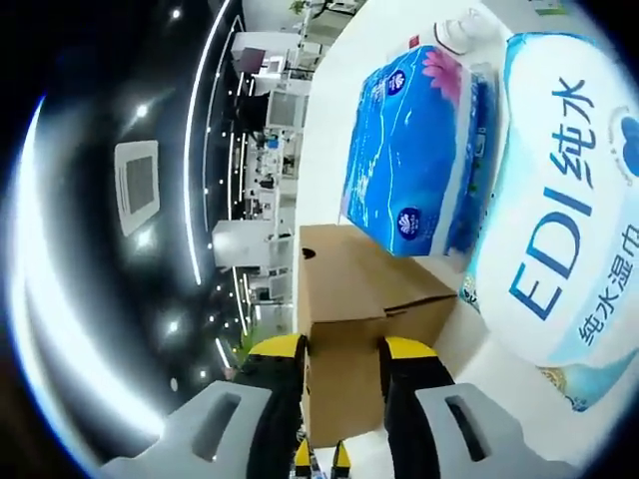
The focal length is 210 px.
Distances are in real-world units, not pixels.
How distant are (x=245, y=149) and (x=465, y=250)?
6.273 metres

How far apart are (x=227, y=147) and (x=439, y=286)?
21.133 ft

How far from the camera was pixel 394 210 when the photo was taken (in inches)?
4.54

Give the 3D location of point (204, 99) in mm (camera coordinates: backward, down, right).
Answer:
(-3107, -3136, -2848)

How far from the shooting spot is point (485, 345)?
0.339 feet

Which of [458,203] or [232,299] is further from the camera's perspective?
[232,299]

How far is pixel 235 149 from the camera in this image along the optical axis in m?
5.082

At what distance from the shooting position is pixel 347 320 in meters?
0.101

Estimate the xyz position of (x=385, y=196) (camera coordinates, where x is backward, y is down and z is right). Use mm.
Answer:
(-121, -28, 30)

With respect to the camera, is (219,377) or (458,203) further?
(219,377)

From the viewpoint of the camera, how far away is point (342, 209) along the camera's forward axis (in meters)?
0.186

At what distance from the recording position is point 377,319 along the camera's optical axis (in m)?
0.107

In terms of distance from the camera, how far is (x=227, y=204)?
5443 millimetres

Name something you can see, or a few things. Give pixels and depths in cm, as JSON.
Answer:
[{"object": "cardboard box", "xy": [359, 300], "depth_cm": 11.8}, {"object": "blue tissue pack", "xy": [419, 150], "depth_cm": 10.1}]

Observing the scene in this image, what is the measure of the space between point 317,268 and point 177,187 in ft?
12.881

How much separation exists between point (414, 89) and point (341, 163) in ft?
0.972

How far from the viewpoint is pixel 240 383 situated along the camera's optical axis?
0.061 metres

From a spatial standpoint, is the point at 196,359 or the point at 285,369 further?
the point at 196,359
